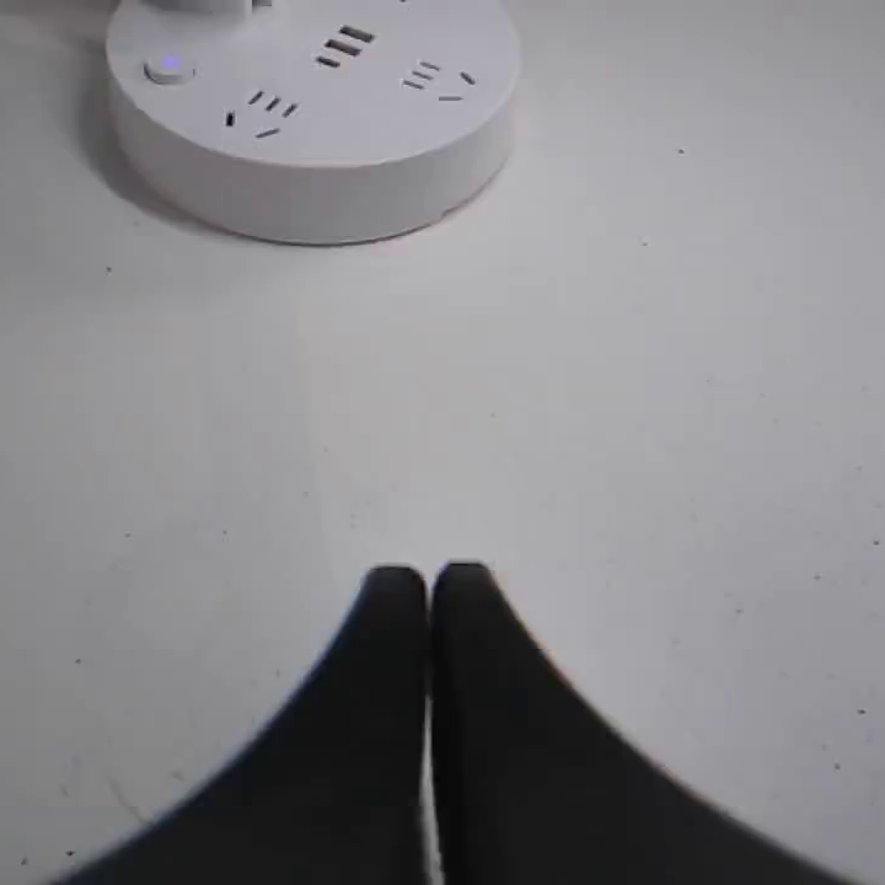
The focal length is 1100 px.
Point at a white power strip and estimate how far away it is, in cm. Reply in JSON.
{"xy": [311, 112], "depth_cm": 36.5}
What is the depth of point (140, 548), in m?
0.289
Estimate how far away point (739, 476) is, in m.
0.318
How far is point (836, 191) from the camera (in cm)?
40.6
